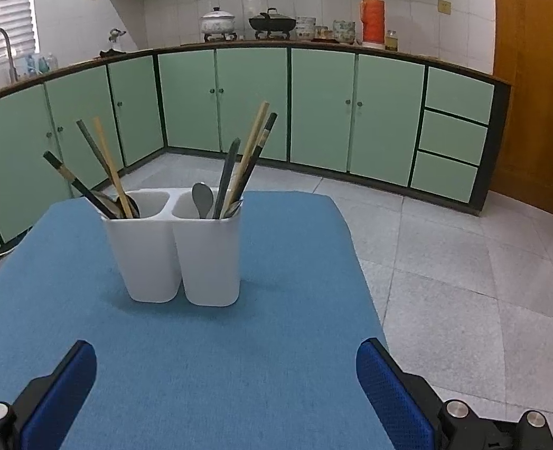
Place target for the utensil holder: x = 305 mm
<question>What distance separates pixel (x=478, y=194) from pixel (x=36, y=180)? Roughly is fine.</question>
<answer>2.3 m</answer>
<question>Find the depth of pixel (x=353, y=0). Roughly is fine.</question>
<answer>1.8 m</answer>
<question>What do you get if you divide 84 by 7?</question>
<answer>12</answer>
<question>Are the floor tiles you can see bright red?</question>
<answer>No, they're grey.</answer>
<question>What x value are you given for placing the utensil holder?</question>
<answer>305 mm</answer>
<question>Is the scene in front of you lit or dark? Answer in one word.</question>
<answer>Lit</answer>
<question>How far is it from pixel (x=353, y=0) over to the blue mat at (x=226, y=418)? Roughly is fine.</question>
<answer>2.3 m</answer>
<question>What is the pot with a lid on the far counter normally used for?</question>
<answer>Cooking food</answer>
